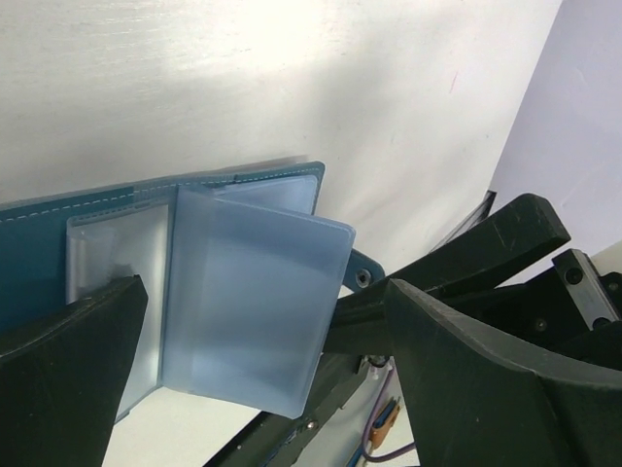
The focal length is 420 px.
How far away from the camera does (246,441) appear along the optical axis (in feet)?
1.01

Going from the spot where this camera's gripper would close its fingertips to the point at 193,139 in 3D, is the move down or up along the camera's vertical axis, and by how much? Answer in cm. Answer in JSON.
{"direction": "up", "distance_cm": 5.2}

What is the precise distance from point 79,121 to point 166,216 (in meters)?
0.05

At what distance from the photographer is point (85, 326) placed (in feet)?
0.33

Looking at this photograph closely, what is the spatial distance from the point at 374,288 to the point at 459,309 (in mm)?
34

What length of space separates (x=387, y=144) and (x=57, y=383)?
0.809 feet

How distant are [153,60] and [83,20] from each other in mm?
23

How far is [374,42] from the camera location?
0.22 m

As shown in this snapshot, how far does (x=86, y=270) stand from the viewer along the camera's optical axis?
13.1 centimetres

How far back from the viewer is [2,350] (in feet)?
0.25

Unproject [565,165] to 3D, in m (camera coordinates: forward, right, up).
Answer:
(0.635, 0.365, 0.097)

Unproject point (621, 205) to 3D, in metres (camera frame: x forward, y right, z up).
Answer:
(0.612, 0.427, 0.038)

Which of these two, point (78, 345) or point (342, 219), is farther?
point (342, 219)

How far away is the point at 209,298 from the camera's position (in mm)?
166

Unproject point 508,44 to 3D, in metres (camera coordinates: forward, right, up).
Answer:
(0.425, 0.192, 0.184)

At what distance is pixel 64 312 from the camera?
0.10 metres

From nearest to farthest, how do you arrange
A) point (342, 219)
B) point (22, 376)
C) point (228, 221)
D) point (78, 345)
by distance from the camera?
point (22, 376)
point (78, 345)
point (228, 221)
point (342, 219)

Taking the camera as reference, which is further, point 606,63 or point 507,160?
point 507,160

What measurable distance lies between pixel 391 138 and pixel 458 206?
11.40 inches

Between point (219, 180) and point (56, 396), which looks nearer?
point (56, 396)

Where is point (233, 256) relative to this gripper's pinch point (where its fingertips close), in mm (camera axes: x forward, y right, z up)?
(10, -13, 10)

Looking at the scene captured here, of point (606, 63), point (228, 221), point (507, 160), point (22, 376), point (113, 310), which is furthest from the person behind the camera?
point (507, 160)

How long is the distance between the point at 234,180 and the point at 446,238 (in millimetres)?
450

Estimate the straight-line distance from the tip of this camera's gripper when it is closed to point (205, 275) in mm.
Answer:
28

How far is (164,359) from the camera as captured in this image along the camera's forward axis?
0.18 meters

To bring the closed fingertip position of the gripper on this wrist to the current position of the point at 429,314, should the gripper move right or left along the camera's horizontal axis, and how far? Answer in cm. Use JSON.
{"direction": "right", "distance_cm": 4.6}

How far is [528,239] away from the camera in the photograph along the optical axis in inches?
6.27
